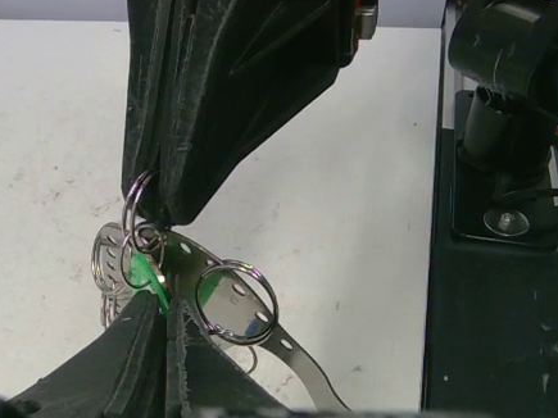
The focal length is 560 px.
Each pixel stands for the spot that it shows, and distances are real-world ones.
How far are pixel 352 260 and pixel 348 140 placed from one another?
0.487 ft

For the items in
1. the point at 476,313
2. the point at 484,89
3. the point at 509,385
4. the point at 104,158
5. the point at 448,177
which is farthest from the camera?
the point at 104,158

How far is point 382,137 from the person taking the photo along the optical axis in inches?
20.95

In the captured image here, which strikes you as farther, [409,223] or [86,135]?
[86,135]

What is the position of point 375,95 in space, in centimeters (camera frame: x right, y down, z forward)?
(9.3, -11.3, 58.5)

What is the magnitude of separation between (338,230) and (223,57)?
1.055ft

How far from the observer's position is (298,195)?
47.6 centimetres

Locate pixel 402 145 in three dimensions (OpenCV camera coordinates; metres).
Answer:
(0.107, -0.056, 0.525)

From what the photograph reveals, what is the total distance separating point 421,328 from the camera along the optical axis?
0.378m

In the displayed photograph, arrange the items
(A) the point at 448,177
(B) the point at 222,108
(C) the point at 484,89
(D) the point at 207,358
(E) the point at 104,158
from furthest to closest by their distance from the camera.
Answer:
(E) the point at 104,158
(A) the point at 448,177
(C) the point at 484,89
(B) the point at 222,108
(D) the point at 207,358

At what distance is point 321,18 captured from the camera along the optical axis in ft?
0.546

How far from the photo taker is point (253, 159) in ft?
1.684

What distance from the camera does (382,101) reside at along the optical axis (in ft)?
1.895

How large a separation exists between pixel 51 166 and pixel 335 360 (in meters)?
0.329

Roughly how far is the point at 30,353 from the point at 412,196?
320mm

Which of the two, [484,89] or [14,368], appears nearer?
[14,368]

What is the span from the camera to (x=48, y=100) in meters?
0.603

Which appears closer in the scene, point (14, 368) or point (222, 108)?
point (222, 108)

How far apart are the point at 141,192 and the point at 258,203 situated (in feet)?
1.093

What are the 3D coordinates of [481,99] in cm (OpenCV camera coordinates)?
(14.9, -8.1, 45.1)

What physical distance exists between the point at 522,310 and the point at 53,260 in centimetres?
33.9

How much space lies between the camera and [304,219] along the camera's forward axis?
45.5cm

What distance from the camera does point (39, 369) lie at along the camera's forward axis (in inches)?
13.72
